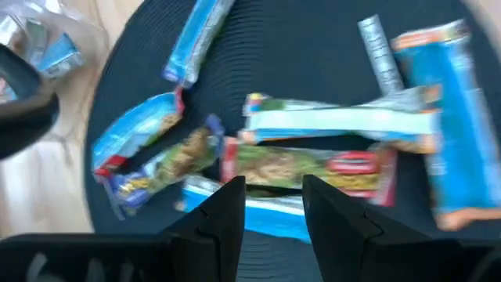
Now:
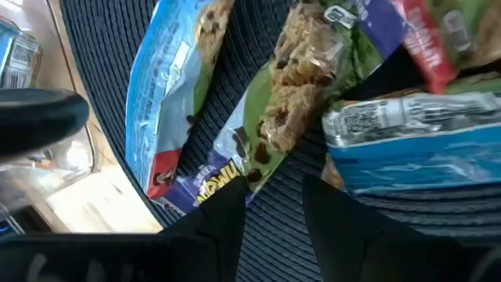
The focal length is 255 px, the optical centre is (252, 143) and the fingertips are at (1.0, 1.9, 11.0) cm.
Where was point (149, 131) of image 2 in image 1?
[117, 142]
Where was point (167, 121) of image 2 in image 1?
[129, 143]
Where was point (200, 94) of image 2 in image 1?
[151, 139]
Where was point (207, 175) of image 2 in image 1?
[133, 177]
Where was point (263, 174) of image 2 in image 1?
[157, 188]
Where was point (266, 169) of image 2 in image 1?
[160, 184]
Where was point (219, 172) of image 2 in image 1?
[139, 178]
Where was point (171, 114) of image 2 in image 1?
[133, 141]
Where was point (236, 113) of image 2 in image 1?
[161, 157]
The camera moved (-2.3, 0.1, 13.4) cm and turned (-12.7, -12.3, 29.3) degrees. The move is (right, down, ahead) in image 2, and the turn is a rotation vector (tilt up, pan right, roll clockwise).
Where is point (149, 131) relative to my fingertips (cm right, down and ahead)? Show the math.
Same point in image 1: (117, 142)
Lens distortion: small
Corrected for the turn = (117, 142) rotated by (12.7, 12.3, -29.3) degrees = (181, 138)
Disparity in x = 181 - 149 = 32 px
Pixels from centre = 181 - 252 = -71 px
Depth = (focal length · move right - pixels from centre · move ahead) / disparity = (255 · (-2.3) - (-71) · 13.4) / 32 = (-586.5 - (-951.4)) / 32 = 364.9 / 32 = 11.4 cm
Right of the camera = (x - centre x) · depth / focal length = (149 - 252) · 11.4 / 255 = -4.6 cm
Down from the camera = (y - centre y) · depth / focal length = (131 - 143) · 11.4 / 255 = -0.5 cm
From the fingertips = (right, down, depth) - fingertips = (-4.6, -0.5, 11.4) - (1.0, 1.9, 11.0) = (-5.6, -2.4, 0.4) cm
Is that point where the fingertips would close? no
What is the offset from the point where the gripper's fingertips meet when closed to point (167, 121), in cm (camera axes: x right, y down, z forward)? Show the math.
Same point in image 1: (129, 143)
Lens distortion: small, but there's too little parallax to triangulate reliably
Estimated depth ≈ 11.8 cm
Right of the camera = (x - centre x) · depth / focal length = (167 - 252) · 11.8 / 255 = -3.9 cm
Down from the camera = (y - centre y) · depth / focal length = (121 - 143) · 11.8 / 255 = -1.0 cm
From the fingertips = (right, down, depth) - fingertips = (-3.9, -1.0, 11.8) - (1.0, 1.9, 11.0) = (-4.9, -2.9, 0.8) cm
Is that point where the fingertips would close? no
